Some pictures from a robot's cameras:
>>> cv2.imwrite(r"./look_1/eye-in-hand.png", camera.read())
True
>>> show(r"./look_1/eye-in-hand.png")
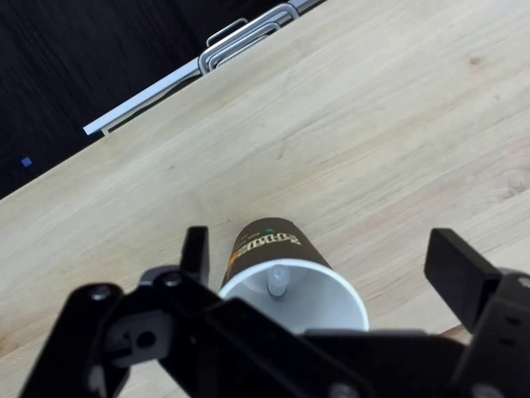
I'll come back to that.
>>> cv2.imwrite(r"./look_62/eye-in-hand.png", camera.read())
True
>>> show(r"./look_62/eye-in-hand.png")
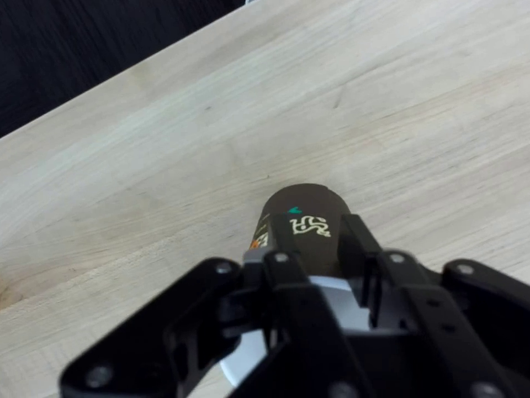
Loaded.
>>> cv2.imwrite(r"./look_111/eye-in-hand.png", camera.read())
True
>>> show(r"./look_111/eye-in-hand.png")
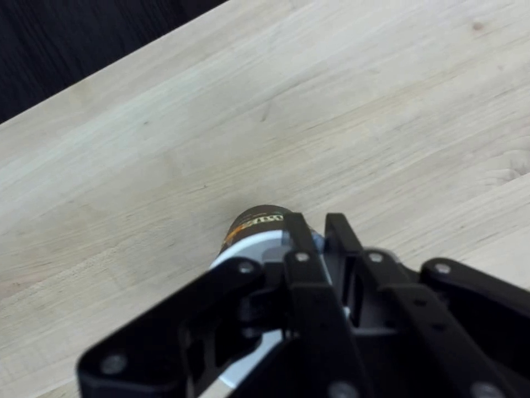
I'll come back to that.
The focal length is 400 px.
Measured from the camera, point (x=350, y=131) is two hundred eighty-one millimetres away.
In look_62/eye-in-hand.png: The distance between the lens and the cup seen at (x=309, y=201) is two hundred thirty-one millimetres.
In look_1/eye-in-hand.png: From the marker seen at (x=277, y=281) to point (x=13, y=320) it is two hundred twenty-one millimetres.
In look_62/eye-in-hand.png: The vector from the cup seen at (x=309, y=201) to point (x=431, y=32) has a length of one hundred twenty-three millimetres.
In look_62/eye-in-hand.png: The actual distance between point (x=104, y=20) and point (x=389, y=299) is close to one thousand one hundred thirty-seven millimetres.
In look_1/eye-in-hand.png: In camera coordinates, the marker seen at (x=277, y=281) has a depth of three hundred millimetres.
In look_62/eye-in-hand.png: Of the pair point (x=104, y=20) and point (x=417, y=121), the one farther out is point (x=104, y=20).
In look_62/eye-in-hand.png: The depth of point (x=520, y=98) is two hundred fifty-four millimetres.
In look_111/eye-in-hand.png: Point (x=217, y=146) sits two hundred seventy-nine millimetres from the camera.
